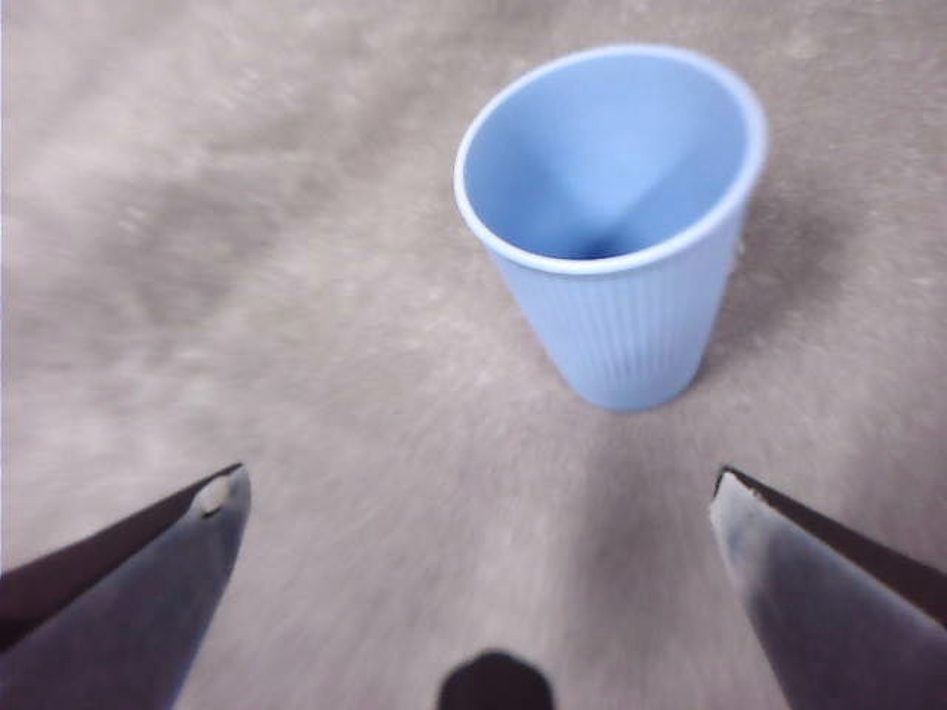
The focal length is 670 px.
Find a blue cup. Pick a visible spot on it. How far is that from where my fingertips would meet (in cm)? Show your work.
Where the fingertips would meet: at (484, 481), depth ≈ 13.4 cm
Blue cup: at (607, 170), depth ≈ 23.2 cm
Forward = object depth − fingertip depth = 23.2 − 13.4 = 9.8 cm
Right of the fingertips ≈ 4.3 cm
Down from the fingertips ≈ -8.9 cm
Total distance = √(forward² + right² + down²) = √(9.8² + 4.3² + (-8.9)²) = 13.9 cm
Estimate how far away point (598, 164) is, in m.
0.23
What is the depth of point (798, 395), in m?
0.24
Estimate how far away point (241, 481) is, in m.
0.12
